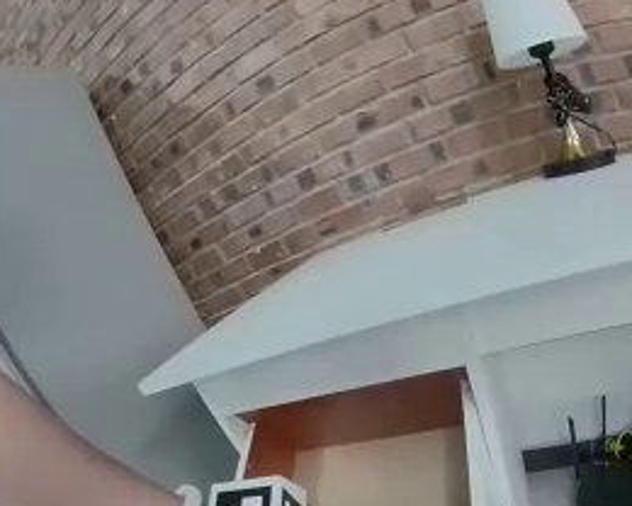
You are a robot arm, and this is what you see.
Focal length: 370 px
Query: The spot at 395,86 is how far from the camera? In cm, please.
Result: 78.0 cm.
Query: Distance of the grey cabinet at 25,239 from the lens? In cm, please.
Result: 66.4 cm.
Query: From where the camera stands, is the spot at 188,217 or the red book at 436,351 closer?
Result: I don't see any red book in this image.
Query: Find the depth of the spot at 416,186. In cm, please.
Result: 80.7 cm.
